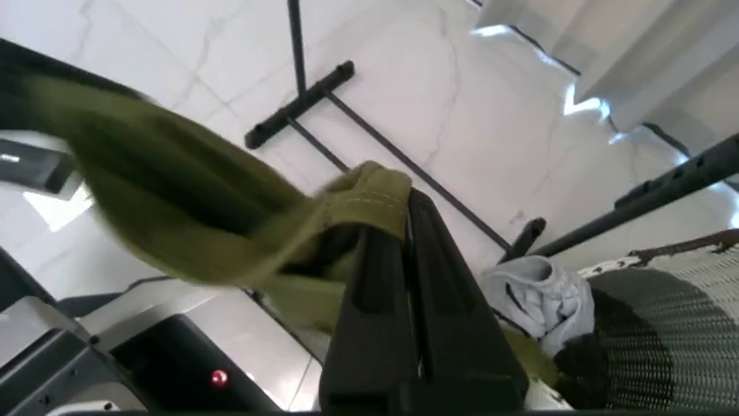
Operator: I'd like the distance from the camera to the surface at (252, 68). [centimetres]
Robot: Approximately 111.6cm
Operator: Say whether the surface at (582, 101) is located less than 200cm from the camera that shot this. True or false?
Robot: True
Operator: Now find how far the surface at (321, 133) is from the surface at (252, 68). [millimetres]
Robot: Approximately 305mm
